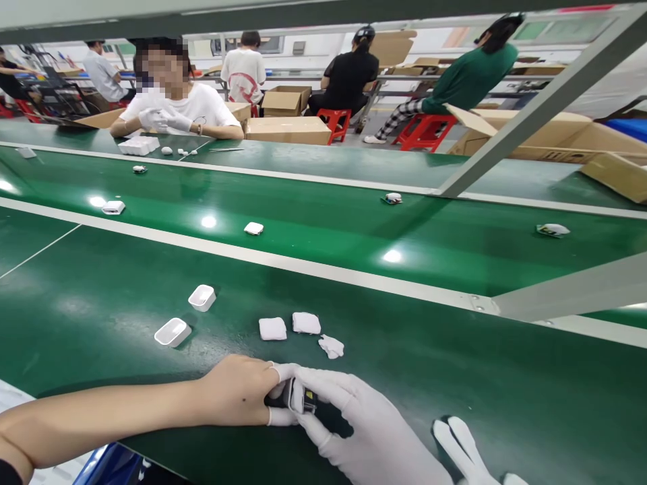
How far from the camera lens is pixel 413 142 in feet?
9.201

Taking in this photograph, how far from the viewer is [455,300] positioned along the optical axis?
48.7cm

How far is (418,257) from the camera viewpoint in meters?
0.555

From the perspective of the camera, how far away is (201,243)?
1.369ft

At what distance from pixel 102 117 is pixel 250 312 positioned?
194.3cm

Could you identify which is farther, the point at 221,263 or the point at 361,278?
the point at 361,278

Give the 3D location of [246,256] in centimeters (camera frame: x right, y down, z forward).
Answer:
(-15.2, 3.8, 42.2)

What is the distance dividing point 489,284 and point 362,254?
0.227 meters

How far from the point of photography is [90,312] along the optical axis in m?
0.242

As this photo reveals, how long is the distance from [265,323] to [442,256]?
423 millimetres

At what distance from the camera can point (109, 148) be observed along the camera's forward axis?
0.673m

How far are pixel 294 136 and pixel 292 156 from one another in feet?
1.990

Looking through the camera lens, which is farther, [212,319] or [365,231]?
[365,231]

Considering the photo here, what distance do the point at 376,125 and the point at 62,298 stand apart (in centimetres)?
504.0

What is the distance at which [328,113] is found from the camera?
8.210 ft

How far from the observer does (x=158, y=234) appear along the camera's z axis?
1.307 feet

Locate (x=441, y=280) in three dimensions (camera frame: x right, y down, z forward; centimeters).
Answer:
(20.2, 9.5, 52.4)

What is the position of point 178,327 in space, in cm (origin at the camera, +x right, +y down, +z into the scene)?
(-19.0, 15.8, 24.6)

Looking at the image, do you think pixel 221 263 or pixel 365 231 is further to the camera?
pixel 365 231

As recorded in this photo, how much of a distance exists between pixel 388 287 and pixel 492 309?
157 mm

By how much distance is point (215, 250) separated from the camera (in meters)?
0.411
